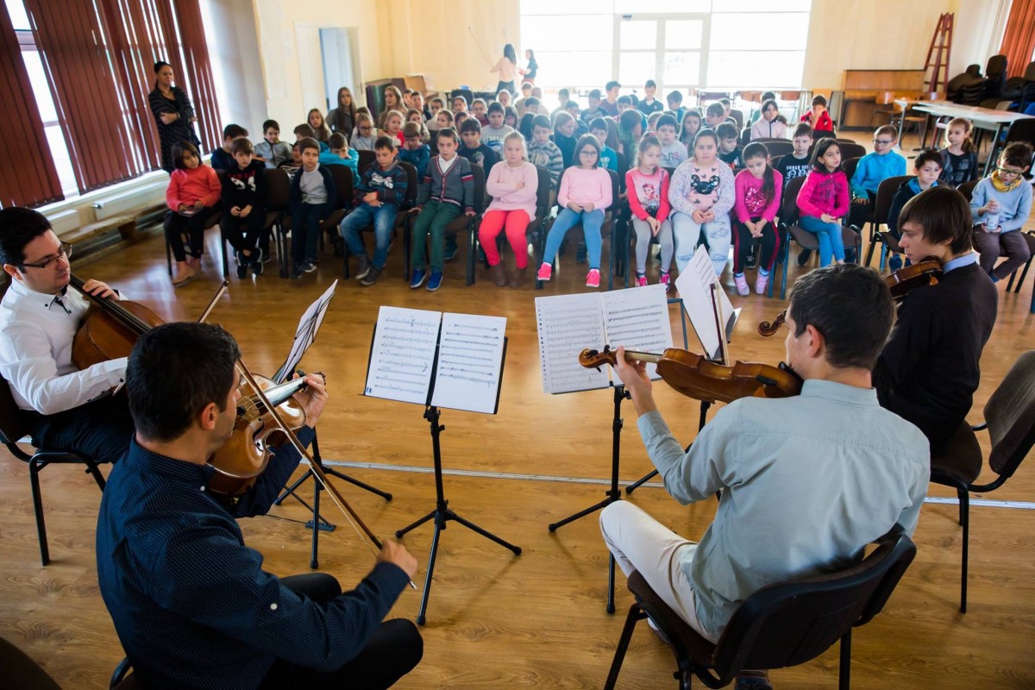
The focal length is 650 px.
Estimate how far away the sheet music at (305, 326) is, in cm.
203.5
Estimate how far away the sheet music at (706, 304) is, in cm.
205.7
